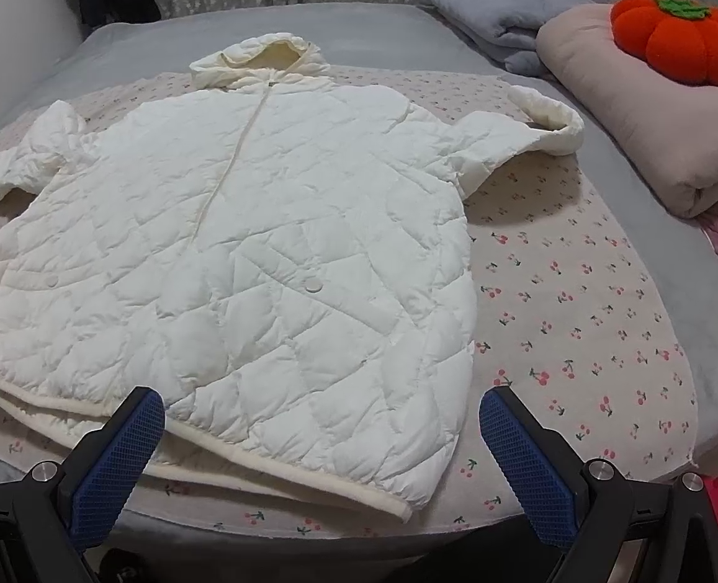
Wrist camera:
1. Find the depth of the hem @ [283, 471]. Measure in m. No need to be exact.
0.19 m.
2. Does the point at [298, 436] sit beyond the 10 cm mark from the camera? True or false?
True.
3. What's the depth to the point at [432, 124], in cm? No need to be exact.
44 cm.
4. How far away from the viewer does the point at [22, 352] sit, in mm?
210 mm.
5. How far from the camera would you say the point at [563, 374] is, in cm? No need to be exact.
27 cm.
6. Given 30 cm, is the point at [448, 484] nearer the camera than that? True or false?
True.
